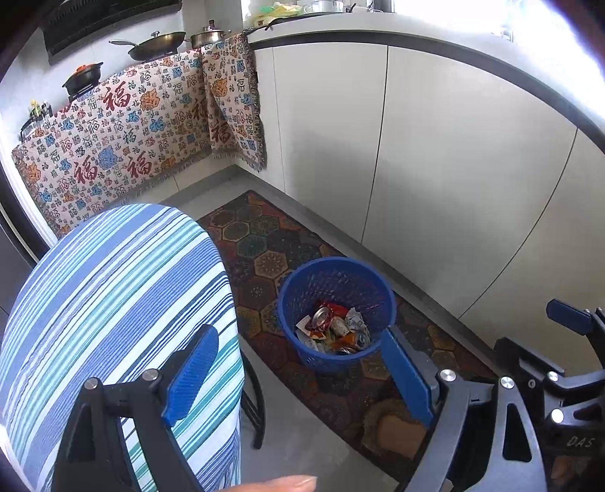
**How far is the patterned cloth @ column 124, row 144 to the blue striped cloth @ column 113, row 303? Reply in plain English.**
It's about 858 mm.

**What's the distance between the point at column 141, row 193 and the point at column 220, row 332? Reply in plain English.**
They're about 1017 mm apart.

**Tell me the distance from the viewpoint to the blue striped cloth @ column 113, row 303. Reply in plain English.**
Somewhere near 247 mm.

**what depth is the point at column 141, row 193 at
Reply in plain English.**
Maybe 886 mm.

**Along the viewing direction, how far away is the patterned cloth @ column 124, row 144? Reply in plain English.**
I'd say 690 mm.

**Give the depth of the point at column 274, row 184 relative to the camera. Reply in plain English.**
Roughly 1002 mm.

